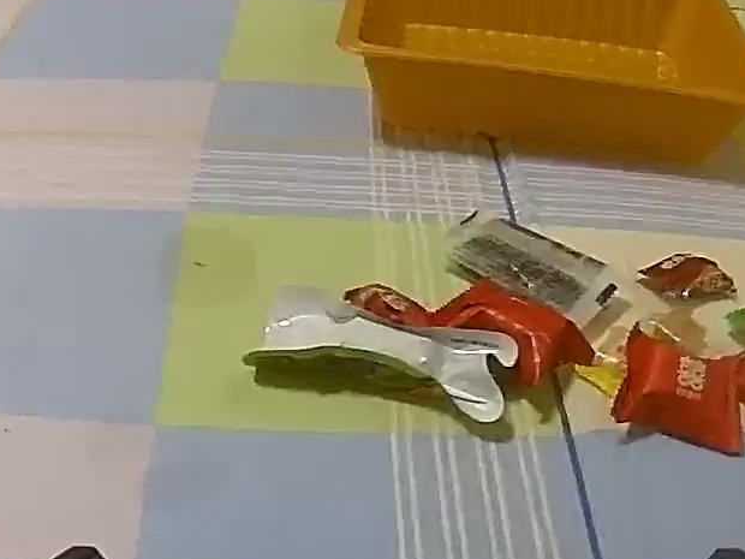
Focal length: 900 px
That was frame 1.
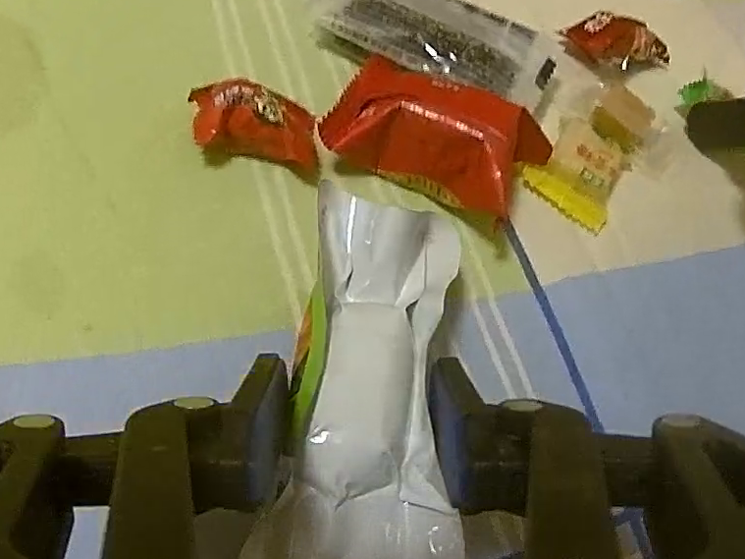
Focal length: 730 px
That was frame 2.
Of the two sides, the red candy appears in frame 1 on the right.
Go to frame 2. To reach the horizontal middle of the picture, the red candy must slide right.
